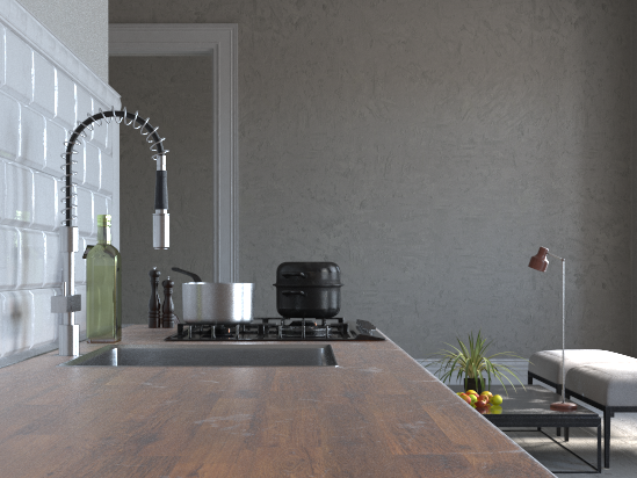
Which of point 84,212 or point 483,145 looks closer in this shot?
point 84,212

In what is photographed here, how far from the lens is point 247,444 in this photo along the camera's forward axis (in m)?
0.94

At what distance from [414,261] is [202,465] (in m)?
7.46

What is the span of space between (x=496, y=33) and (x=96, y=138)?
617 cm

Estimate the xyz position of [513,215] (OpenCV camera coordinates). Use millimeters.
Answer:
(1559, -189, 8266)

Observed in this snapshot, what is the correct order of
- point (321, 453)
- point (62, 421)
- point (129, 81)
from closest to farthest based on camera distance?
point (321, 453) < point (62, 421) < point (129, 81)

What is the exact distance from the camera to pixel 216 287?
237cm

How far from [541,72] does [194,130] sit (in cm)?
384

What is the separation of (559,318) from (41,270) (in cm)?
670

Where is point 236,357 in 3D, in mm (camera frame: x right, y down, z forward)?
(-174, 250, 2153)

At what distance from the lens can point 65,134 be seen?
2.30 meters

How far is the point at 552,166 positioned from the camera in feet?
27.2

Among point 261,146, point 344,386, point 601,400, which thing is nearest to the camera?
point 344,386

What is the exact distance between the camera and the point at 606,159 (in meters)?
8.30

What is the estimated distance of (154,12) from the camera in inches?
326

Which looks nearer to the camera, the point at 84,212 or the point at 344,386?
the point at 344,386

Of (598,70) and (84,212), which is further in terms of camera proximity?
(598,70)

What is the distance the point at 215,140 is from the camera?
27.0 ft

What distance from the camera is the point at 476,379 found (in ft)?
18.0

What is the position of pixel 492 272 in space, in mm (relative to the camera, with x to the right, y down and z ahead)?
(1393, 266, 8254)

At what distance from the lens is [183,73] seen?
10619mm

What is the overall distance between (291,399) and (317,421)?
0.18 meters

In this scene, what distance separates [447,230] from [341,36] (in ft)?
5.80
